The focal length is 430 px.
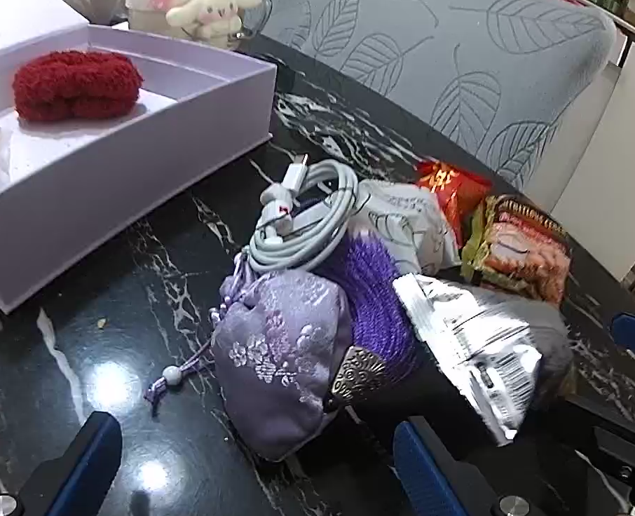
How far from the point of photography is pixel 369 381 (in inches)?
4.95

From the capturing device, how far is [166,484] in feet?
0.415

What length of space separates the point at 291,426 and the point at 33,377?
109 millimetres

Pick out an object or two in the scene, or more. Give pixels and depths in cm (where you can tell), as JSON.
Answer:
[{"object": "coiled white cable", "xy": [304, 214]}, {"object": "red fluffy scrunchie", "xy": [76, 84], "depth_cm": 25.5}, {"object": "purple embroidered pouch", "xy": [283, 361], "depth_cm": 12.0}, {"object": "open lilac box", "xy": [87, 193], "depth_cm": 17.9}, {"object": "silver snack packet", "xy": [479, 347], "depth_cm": 13.3}]

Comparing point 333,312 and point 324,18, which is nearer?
point 333,312

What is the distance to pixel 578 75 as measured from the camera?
0.365 metres

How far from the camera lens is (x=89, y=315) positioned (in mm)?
170

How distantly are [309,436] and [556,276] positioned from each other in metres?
0.159

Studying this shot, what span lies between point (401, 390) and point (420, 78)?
16.97 inches

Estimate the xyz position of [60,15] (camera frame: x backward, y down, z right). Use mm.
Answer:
(-314, -245, -234)

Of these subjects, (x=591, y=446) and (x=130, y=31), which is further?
(x=130, y=31)

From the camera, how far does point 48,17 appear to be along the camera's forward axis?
304mm

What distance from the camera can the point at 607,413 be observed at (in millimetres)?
114

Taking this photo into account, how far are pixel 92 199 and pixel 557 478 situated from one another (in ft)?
0.839

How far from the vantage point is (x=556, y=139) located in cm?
138.7

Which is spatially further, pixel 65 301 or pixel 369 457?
pixel 65 301

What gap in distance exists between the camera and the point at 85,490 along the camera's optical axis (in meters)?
0.075

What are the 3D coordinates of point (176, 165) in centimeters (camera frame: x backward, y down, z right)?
(-23.1, -5.4, -7.8)
